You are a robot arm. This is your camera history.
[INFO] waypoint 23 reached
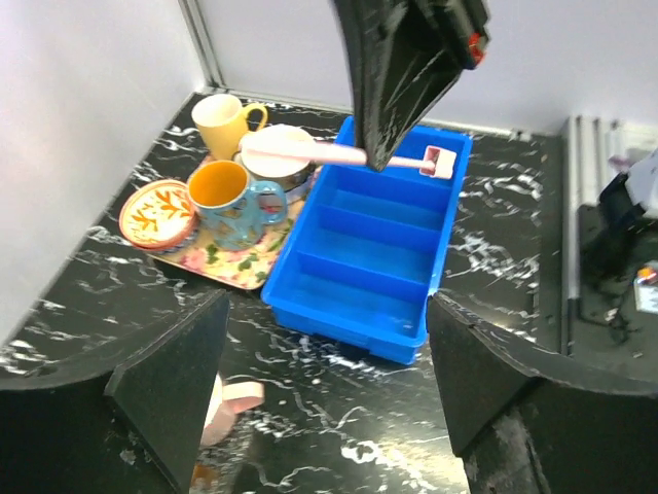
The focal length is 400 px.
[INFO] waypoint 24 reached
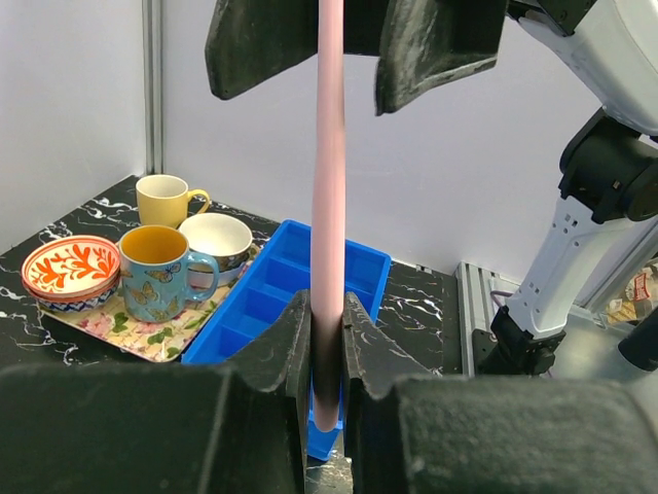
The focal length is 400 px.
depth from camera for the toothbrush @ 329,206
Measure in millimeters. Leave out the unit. 108
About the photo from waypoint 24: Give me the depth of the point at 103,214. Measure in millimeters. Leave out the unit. 739
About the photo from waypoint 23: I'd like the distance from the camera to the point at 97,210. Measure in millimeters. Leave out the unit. 676
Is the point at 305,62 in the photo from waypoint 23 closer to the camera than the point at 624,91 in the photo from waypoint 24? nope
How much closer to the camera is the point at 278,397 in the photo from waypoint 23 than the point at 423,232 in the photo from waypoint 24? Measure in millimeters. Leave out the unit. 378
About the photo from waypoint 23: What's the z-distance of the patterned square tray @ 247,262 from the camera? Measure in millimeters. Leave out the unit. 607
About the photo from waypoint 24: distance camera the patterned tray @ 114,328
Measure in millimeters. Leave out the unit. 547
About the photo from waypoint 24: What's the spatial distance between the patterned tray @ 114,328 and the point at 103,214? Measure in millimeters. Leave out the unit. 288
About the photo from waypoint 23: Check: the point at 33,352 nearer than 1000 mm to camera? yep
